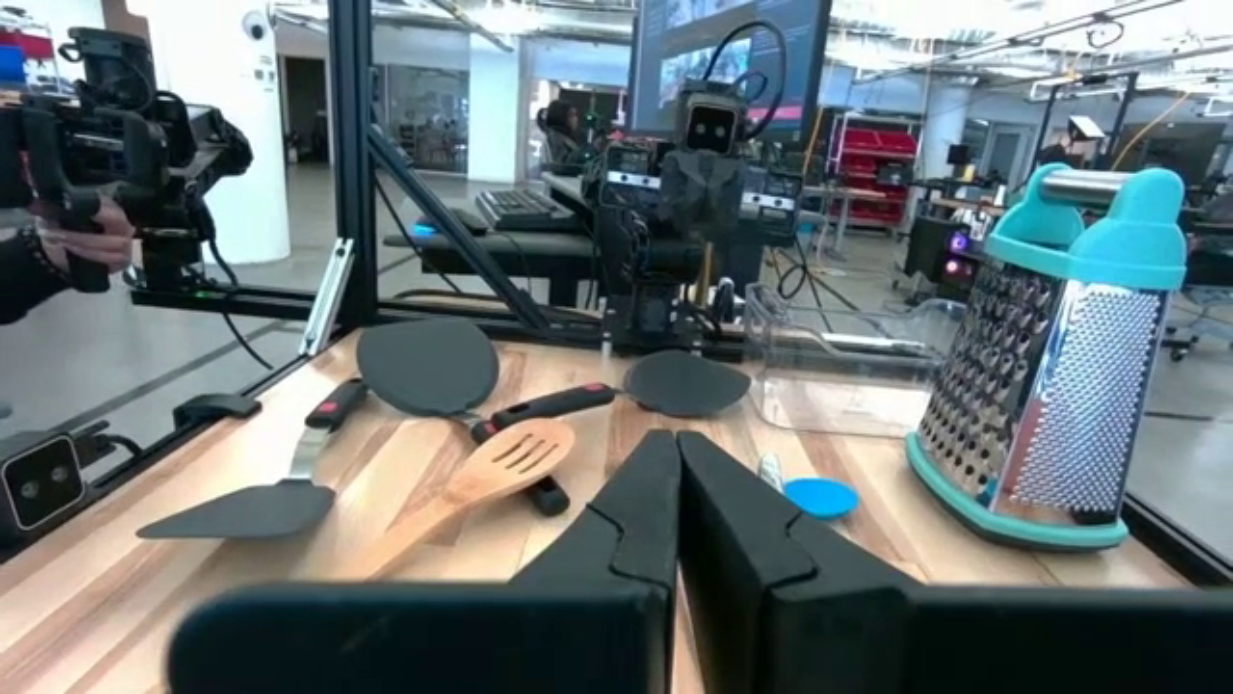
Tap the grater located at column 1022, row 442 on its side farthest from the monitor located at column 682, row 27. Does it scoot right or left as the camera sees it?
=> Left.
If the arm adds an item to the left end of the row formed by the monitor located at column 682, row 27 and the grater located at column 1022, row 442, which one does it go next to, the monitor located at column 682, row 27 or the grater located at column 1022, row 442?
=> The monitor.
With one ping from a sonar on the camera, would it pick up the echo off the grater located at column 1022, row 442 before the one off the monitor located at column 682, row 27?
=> Yes.
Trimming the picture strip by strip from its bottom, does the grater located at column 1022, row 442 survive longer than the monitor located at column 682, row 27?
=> No.
